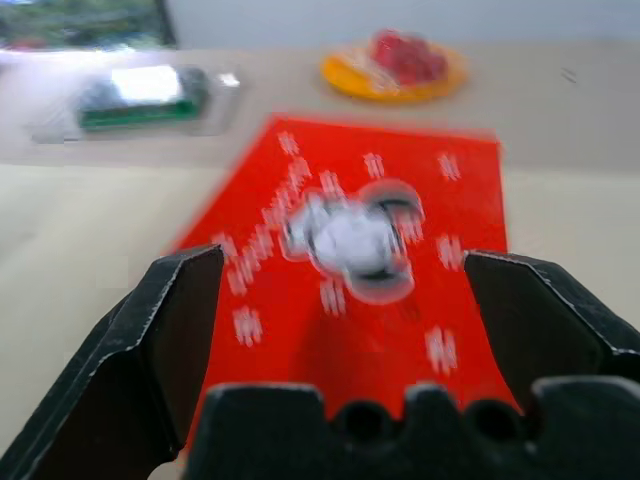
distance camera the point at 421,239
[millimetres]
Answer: Roughly 175 mm
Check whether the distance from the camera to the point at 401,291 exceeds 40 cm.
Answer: No
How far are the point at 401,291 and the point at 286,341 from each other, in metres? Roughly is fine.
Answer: Roughly 0.05 m
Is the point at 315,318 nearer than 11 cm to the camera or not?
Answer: No
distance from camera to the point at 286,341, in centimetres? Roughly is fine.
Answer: Roughly 14 cm
